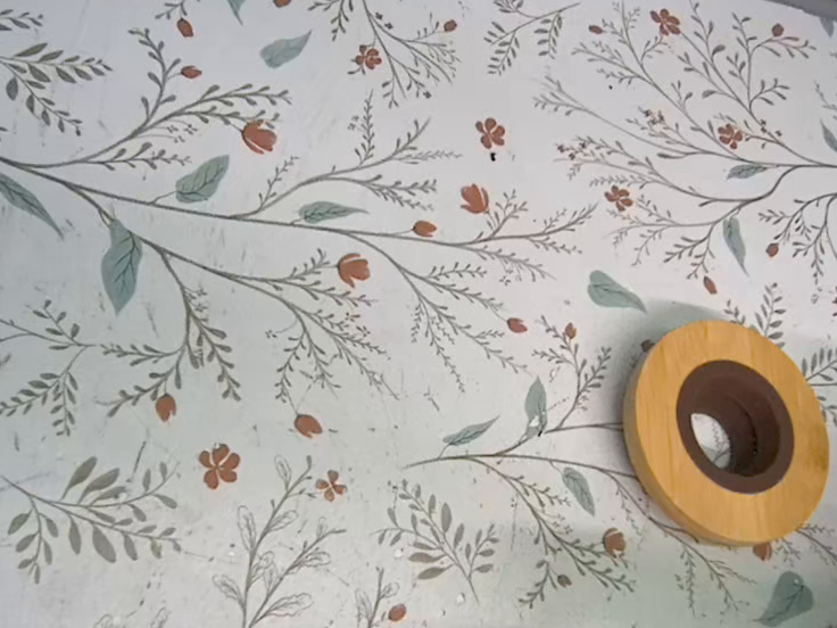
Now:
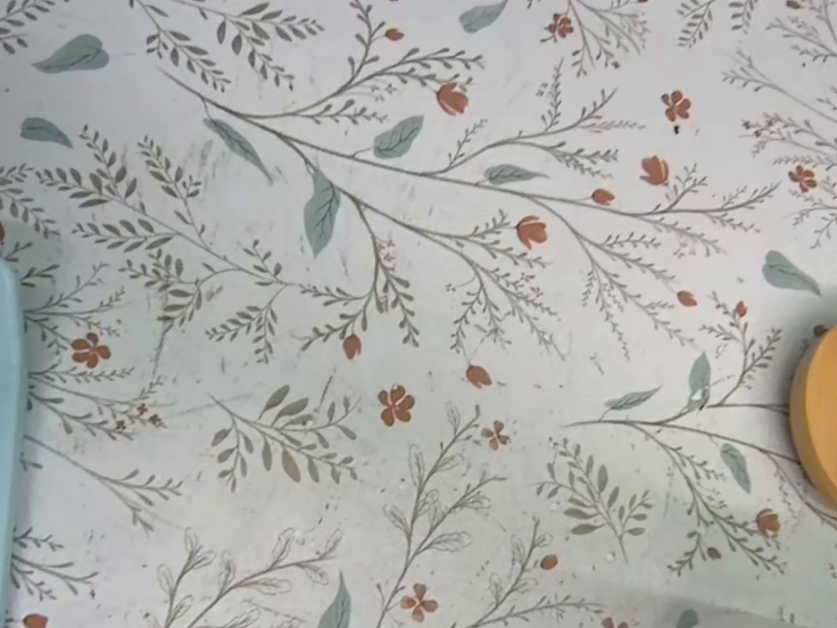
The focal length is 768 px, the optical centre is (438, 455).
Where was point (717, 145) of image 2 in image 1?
[533, 169]
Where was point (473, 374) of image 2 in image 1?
[302, 424]
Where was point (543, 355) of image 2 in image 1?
[374, 396]
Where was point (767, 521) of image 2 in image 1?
[612, 541]
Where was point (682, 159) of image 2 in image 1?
[501, 186]
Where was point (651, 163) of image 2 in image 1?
[470, 191]
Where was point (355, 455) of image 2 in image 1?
[177, 525]
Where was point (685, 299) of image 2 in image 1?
[515, 326]
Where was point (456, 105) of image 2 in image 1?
[263, 143]
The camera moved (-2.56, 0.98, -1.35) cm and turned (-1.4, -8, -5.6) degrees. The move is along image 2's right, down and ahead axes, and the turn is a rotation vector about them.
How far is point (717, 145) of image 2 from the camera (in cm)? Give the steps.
Same point in image 1: (533, 169)
Lens distortion: small, but non-square pixels can throw off triangulation
Estimated depth: about 39.2 cm
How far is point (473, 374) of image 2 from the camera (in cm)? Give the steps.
Same point in image 1: (302, 424)
Lens distortion: small
Corrected for the turn = (302, 424) rotated by (1.4, 8, 5.6) degrees = (415, 398)
Shift in x = 415 - 473 = -58 px
Pixels from centre = 415 - 438 = -23 px
Depth = (focal length * move right - pixels from centre * move ahead) / shift = (768 * (-2.56) - (-23) * (-1.35)) / (-58) = (-1966.08 - 31.05) / (-58) = -1997.13 / (-58) = 34.4 cm
